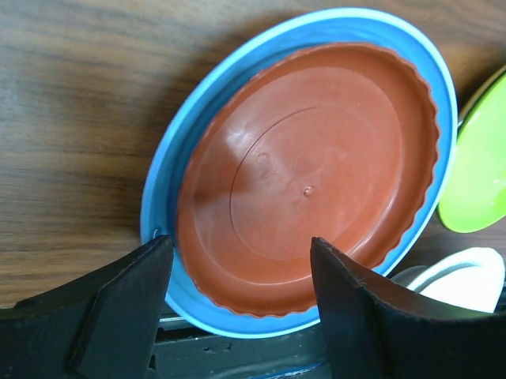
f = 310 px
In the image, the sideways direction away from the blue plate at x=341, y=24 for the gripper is left.
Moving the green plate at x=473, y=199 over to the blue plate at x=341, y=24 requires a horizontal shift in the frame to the left.
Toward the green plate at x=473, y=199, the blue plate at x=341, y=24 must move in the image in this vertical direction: down.
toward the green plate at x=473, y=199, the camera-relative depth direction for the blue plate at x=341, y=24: farther
